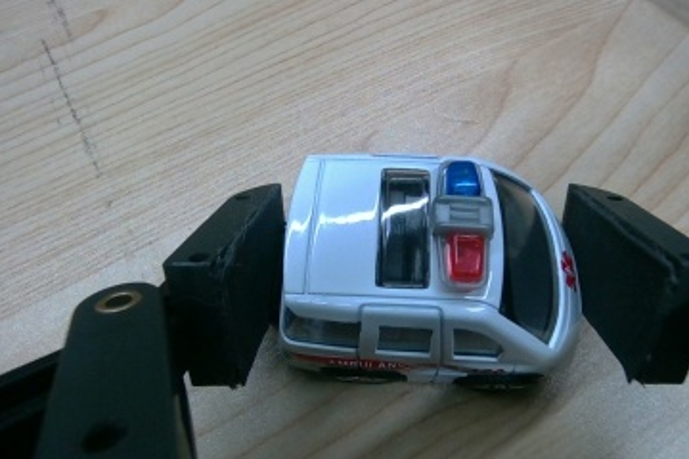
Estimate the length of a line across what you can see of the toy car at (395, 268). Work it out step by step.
Actual size ≈ 5.8 cm
Opposite edges: (285, 262), (577, 278)
Size in the image = √((577 - 285)² + (278 - 262)²) = 292 px
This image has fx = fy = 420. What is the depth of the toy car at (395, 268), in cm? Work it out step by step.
Depth = focal length × actual size / size in the image = 420 × 5.8 / 292 = 8.3 cm
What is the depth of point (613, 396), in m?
0.093
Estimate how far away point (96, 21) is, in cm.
14.2
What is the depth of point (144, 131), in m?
0.123
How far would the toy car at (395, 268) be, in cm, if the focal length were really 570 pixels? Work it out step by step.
Depth = focal length × actual size / size in the image = 570 × 5.8 / 292 = 11.3 cm
